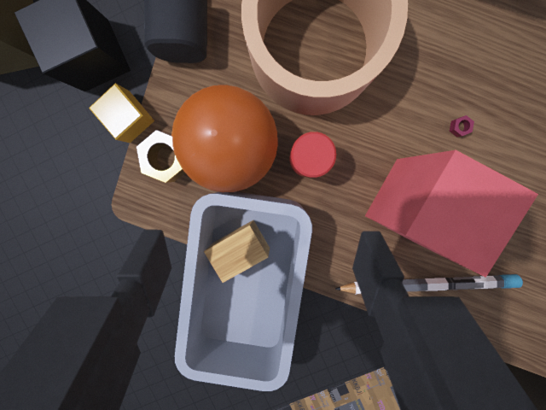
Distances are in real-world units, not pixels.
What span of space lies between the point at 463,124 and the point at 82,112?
291 mm

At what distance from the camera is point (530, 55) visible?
0.667 feet

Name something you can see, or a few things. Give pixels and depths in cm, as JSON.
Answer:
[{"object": "ball", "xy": [224, 138], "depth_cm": 15.0}, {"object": "cylinder", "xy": [312, 155], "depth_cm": 17.7}, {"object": "tray", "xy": [247, 303], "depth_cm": 22.5}, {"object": "nut", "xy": [151, 161], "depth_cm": 20.8}, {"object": "block", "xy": [237, 251], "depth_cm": 19.4}]

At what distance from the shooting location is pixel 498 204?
0.470ft

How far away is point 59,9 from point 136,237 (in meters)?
0.158

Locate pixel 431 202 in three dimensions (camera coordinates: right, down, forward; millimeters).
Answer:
(81, -1, 144)

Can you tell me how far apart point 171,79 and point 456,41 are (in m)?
0.210

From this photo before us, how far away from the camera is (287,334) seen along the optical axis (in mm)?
186

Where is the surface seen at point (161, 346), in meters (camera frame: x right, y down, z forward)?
(-0.094, 0.119, 0.237)

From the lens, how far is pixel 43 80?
0.718ft

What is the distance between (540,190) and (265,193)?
207mm

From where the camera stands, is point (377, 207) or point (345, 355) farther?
point (345, 355)

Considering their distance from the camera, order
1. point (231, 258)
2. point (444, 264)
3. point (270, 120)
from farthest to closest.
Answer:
point (444, 264), point (231, 258), point (270, 120)

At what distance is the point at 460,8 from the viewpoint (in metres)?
0.202

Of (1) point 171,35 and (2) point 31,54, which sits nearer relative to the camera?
(1) point 171,35

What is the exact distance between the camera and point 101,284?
0.766ft

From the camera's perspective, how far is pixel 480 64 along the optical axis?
0.205 meters

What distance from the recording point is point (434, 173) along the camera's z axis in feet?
0.490
